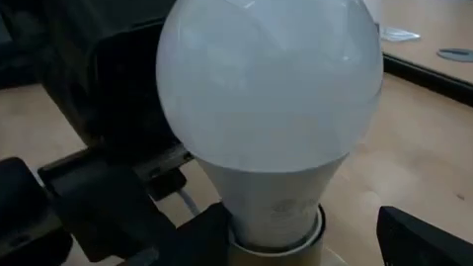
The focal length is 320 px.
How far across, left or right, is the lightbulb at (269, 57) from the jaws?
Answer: 0.011 metres left
